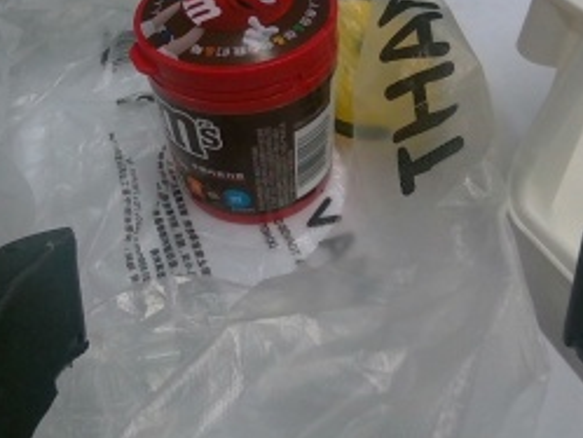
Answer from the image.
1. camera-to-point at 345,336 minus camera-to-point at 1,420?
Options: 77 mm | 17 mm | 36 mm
77 mm
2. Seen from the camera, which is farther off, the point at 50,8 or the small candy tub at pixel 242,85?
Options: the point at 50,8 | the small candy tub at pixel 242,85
the point at 50,8
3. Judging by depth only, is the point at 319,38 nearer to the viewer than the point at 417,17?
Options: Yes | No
Yes
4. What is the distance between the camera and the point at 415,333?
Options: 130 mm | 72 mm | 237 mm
130 mm
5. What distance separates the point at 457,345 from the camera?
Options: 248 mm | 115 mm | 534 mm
115 mm
